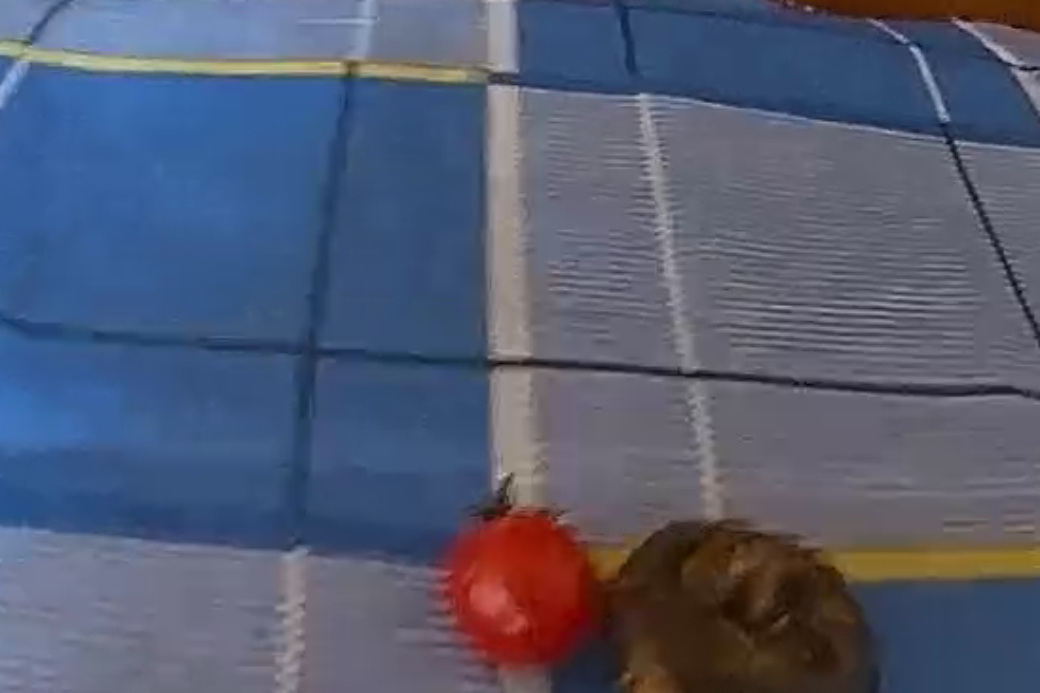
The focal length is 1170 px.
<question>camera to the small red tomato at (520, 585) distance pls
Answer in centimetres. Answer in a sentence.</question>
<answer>The distance from the camera to the small red tomato at (520, 585) comes out to 18.6 centimeters.</answer>
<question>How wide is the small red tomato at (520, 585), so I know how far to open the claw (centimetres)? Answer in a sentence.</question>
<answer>The estimated width of the small red tomato at (520, 585) is 2.6 centimeters.</answer>
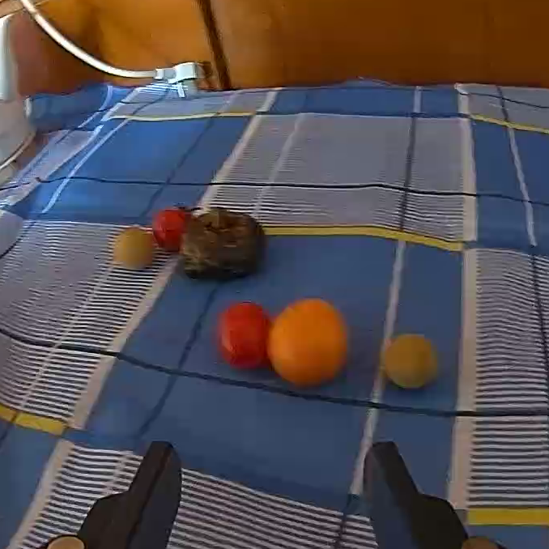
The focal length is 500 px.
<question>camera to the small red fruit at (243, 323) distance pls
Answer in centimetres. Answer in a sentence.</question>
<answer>The distance from the camera to the small red fruit at (243, 323) comes out to 22.7 centimeters.</answer>
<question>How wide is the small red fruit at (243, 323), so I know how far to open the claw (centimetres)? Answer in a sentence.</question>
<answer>The estimated width of the small red fruit at (243, 323) is 2.3 centimeters.</answer>
